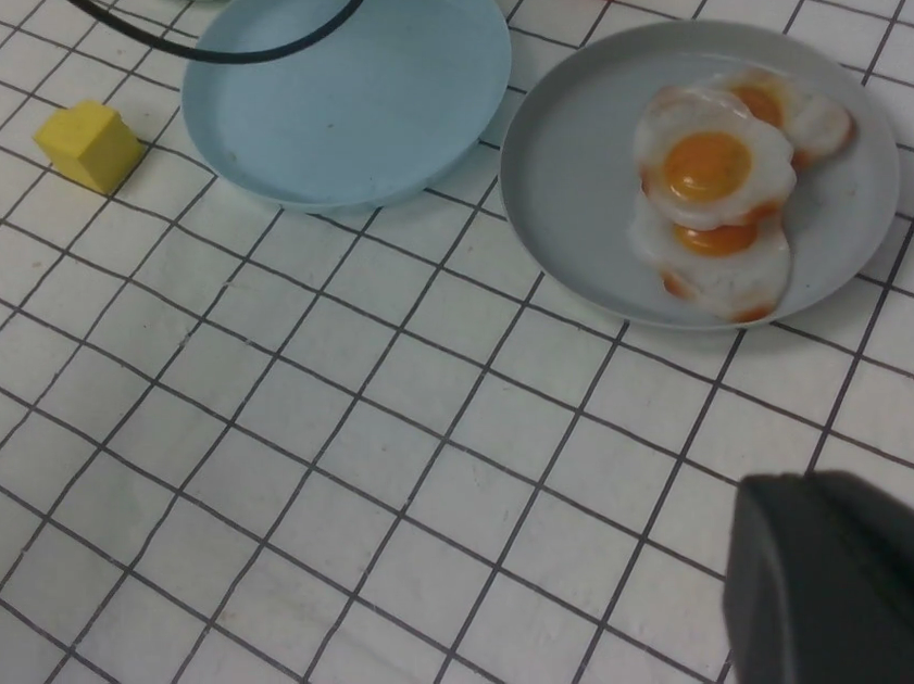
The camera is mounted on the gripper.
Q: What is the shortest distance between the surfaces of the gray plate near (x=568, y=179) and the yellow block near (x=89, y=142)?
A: ~21 centimetres
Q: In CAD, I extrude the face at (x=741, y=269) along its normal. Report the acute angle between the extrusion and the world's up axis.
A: ~5 degrees
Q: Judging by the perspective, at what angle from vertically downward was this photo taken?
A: ~28 degrees
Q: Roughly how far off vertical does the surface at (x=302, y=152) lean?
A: ~90 degrees
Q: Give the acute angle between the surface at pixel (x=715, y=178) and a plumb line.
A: ~82 degrees
